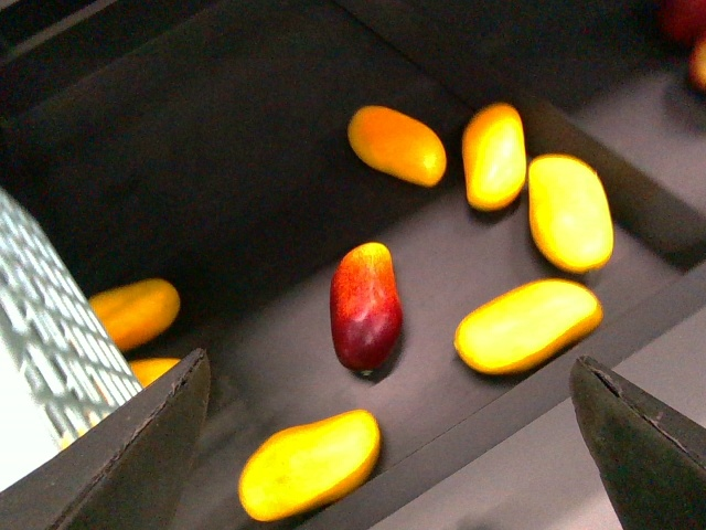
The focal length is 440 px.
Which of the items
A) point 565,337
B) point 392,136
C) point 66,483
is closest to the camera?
point 66,483

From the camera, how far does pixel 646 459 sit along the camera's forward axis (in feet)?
0.254

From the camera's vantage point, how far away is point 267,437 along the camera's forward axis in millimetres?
370

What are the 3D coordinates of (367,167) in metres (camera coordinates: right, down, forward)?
(0.016, -0.116, 0.497)

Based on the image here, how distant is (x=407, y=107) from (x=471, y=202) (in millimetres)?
170

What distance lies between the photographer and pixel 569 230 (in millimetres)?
362

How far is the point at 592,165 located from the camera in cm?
40.4

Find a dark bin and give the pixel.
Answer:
(222, 166)

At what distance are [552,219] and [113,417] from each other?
1.223 ft

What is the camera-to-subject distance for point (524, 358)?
0.328m

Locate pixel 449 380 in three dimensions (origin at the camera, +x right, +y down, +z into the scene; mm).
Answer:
(80, 91, 365)

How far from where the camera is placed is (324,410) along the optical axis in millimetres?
373

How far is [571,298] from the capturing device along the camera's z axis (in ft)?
1.110

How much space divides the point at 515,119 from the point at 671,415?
41.8cm

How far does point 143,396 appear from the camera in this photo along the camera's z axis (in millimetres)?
80

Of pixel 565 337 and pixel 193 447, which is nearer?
pixel 193 447

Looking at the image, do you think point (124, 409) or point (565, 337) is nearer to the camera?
point (124, 409)

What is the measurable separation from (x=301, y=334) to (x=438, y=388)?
0.441 feet

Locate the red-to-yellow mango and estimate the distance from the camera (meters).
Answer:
[366,306], 0.361 meters
